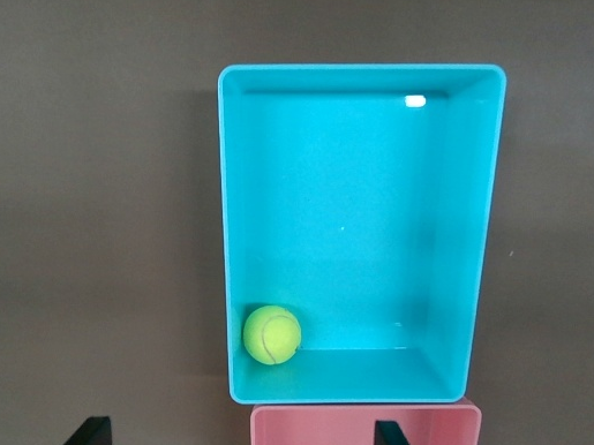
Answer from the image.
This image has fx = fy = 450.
### which way does the blue bin located at [359, 167] move in the image to get to the ball, up or down?
down

### Would the robot find the ball too wide for its fingers, which open to 3 centimeters?
yes

